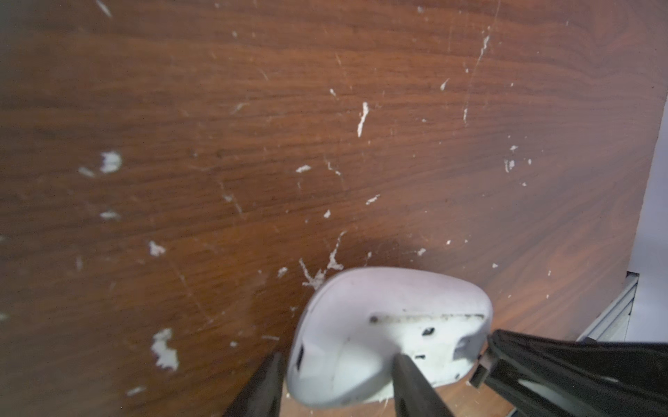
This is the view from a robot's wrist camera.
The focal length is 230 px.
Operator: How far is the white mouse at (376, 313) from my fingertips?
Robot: 2.3 centimetres.
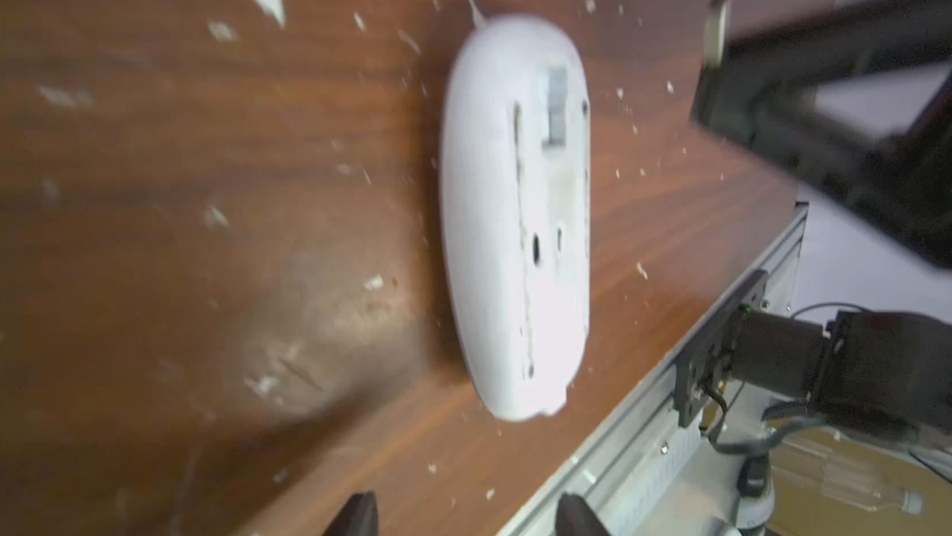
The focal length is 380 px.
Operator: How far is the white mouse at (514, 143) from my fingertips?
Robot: 8.7 centimetres.
